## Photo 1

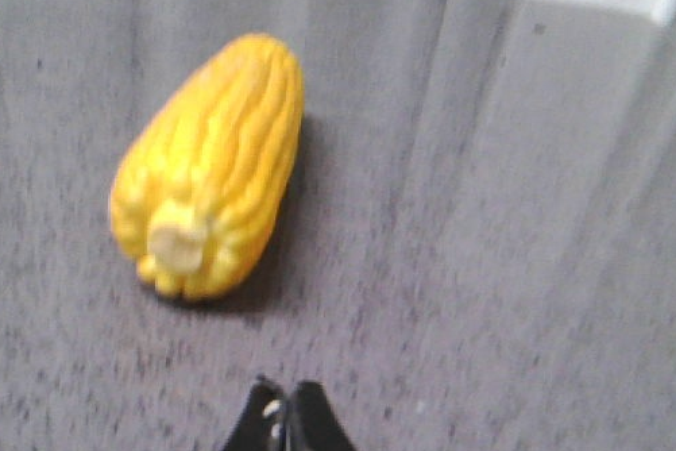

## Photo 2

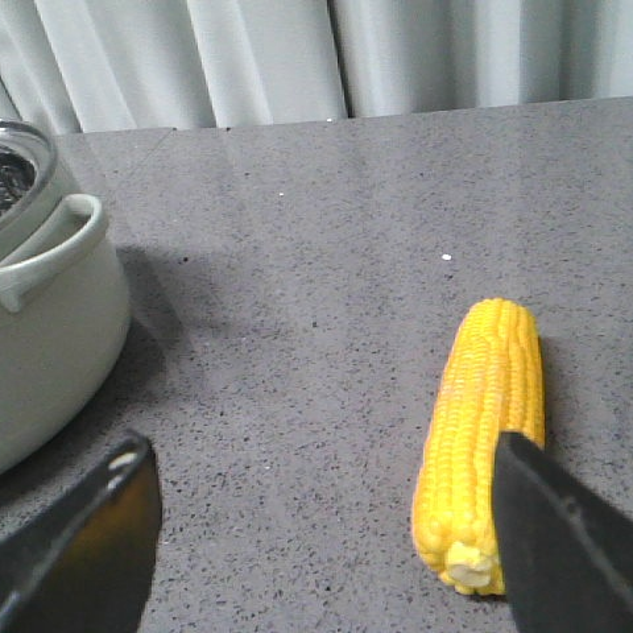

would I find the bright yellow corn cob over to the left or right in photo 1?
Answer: left
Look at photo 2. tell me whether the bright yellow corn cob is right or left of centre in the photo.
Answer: right
